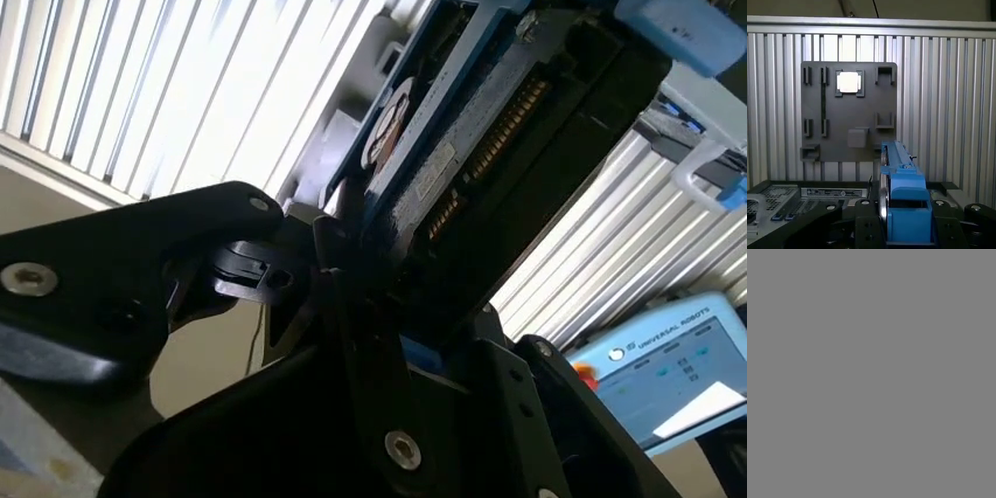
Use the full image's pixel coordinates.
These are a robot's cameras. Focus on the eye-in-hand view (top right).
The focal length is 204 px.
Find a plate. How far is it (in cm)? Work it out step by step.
Position in the image: (849, 111)
Opposite edges: (848, 161), (849, 62)
Apparent span = sqrt((849 - 848)^2 + (161 - 62)^2) = 99 px
Physical span ≈ 21.7 cm
Depth = focal length * physical span / apparent span = 204 * 21.7 / 99 = 44.7 cm
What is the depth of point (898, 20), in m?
0.44
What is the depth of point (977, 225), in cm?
9.7
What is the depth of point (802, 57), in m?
0.44
